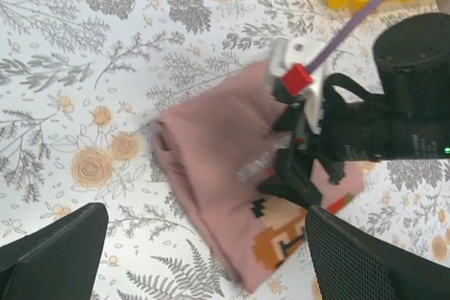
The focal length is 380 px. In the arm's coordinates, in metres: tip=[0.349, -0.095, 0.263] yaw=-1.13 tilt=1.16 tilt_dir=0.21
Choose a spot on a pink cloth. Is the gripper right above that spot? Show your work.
Pink cloth: pixel (215, 142)
Going straight down, the gripper lands at: (87, 237)
Error right in the picture ≈ 0.127 m
Error up in the picture ≈ 0.106 m
Picture right, in the arm's axes = (cos(yaw), sin(yaw)) = (cos(-1.13), sin(-1.13)) = (0.427, -0.904)
Picture up, in the arm's axes = (-sin(yaw), cos(yaw)) = (0.904, 0.427)
Move = error right × picture right + error up × picture up = 0.127 × (0.427, -0.904) + 0.106 × (0.904, 0.427) = (0.150, -0.070) m
Target = tip + move = (0.349, -0.095) + (0.150, -0.070) = (0.499, -0.165) m
Distance to move = √(0.150² + (-0.070)²) = 0.166 m
Lined up (within 0.02 m)? 0.166 ≥ 0.02, so no
